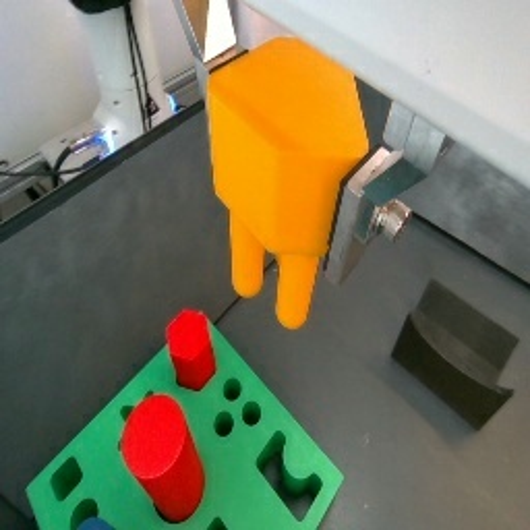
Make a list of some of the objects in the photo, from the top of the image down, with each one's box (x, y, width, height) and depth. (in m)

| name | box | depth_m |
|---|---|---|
| black curved block | [391, 282, 127, 147] | 0.444 |
| red hexagonal peg | [166, 311, 49, 80] | 0.351 |
| green peg board | [27, 325, 317, 205] | 0.373 |
| red cylinder | [122, 395, 83, 127] | 0.243 |

